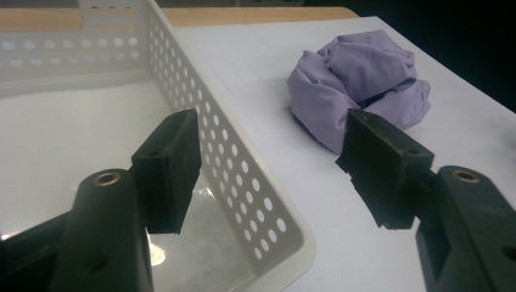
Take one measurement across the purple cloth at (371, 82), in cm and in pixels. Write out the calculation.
Physical size ≈ 15.2 cm
Endpoints: (293, 111), (414, 67)
Size in the image = √((414 - 293)² + (111 - 67)²) = 129 px
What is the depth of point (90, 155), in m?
0.231
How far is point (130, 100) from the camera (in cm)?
28.1
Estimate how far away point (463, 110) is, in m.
0.469
